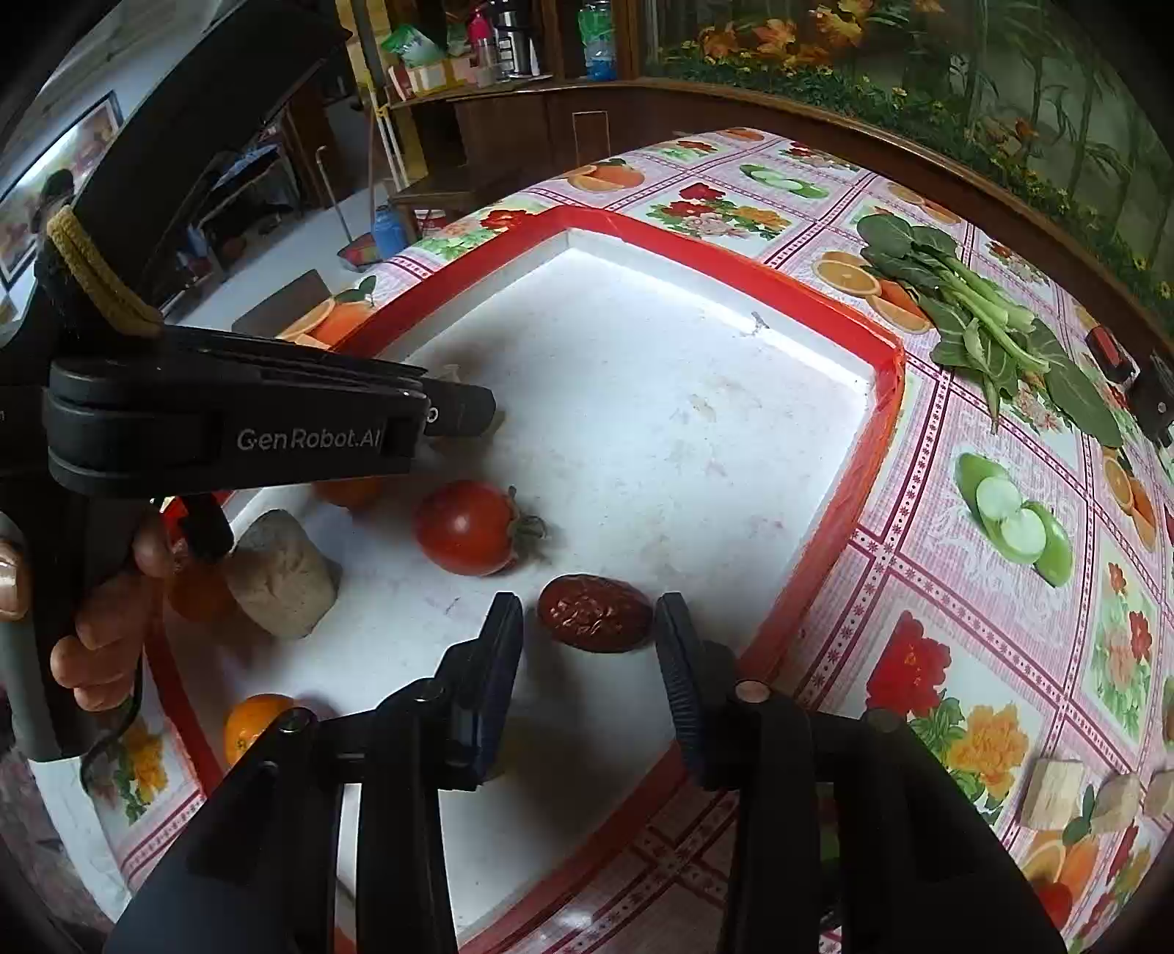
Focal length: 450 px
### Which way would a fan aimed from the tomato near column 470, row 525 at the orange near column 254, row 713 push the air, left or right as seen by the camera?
left

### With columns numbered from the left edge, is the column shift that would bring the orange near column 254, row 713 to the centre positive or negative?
positive

